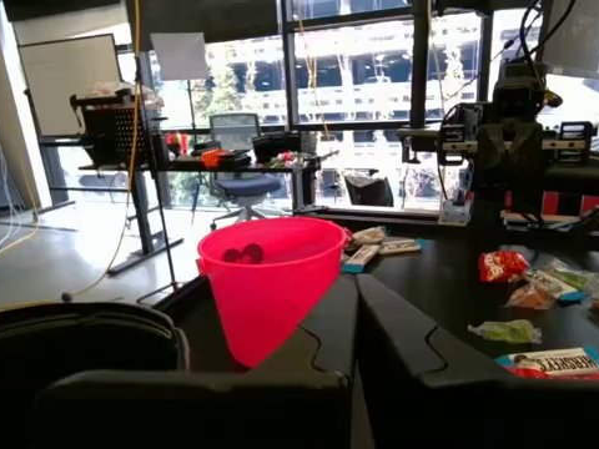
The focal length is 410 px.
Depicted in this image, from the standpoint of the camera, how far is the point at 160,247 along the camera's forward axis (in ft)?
10.476

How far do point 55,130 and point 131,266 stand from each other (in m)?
1.897

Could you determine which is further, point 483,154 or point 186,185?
point 186,185

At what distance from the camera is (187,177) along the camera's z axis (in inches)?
159.28

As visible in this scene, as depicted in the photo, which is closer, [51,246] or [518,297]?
[518,297]

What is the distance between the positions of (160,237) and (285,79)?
68.09 inches

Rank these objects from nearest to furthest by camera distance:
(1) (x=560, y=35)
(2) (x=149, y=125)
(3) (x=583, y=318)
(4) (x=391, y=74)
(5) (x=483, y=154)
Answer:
(3) (x=583, y=318) → (5) (x=483, y=154) → (1) (x=560, y=35) → (2) (x=149, y=125) → (4) (x=391, y=74)

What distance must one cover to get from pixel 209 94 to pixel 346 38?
132.7cm

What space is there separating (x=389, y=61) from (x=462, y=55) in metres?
0.699

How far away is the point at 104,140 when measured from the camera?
240.1 cm

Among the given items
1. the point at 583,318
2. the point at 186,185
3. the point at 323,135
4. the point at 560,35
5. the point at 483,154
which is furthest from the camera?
the point at 186,185

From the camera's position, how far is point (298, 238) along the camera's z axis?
18.39 inches

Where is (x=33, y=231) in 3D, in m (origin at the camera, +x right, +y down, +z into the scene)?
(-2.556, 0.066, 3.900)

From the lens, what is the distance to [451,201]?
31.99 inches

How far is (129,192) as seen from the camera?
3.019 m

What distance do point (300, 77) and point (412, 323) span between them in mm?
3732

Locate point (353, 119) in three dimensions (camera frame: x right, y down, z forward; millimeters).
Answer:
(475, -921, 3532)

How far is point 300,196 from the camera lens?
244.8cm

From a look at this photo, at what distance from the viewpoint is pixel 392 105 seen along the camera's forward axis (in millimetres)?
3407

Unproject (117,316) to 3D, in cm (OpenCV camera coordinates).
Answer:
(-10.7, 5.4, 24.0)

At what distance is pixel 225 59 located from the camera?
11.863ft

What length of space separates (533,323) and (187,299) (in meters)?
0.410

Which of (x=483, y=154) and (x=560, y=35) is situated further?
(x=560, y=35)
